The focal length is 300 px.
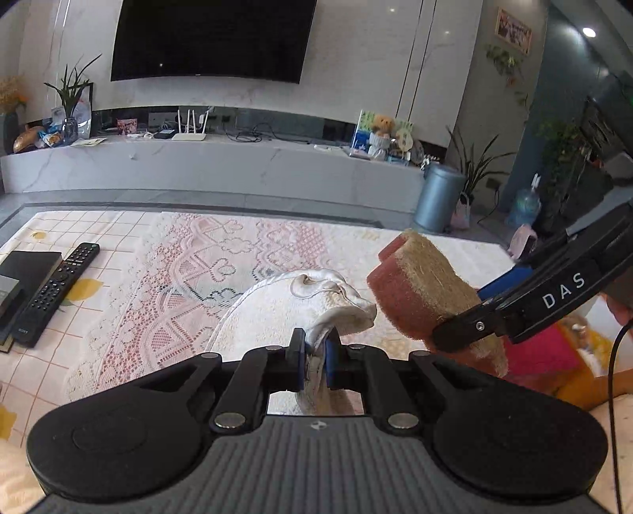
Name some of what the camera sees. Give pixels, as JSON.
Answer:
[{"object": "flat black box", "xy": [23, 269]}, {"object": "lace tablecloth", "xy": [197, 277]}, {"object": "bear-shaped brown scouring sponge", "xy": [431, 285]}, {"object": "black remote", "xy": [55, 293]}, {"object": "cream round cloth", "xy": [276, 312]}]

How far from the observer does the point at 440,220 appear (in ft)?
5.607

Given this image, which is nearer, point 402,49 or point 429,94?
point 402,49

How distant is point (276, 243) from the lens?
49.8 centimetres

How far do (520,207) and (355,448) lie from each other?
2.728m

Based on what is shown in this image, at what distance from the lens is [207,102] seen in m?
1.509

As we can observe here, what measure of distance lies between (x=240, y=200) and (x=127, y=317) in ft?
4.453

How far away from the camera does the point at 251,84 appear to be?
149.2 centimetres

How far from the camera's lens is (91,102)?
1.299 metres

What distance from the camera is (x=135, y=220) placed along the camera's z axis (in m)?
0.477

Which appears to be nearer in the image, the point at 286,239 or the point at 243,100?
the point at 286,239

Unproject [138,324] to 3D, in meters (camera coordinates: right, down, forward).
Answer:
(-0.209, 0.071, 0.295)

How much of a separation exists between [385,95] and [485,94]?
838 millimetres

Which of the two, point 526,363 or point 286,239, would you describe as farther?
point 286,239

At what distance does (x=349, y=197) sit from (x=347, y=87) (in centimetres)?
71.1

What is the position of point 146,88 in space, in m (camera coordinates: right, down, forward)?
(-1.060, -1.092, 1.362)

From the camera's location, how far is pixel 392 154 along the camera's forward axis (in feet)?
5.830

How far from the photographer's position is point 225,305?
0.356m
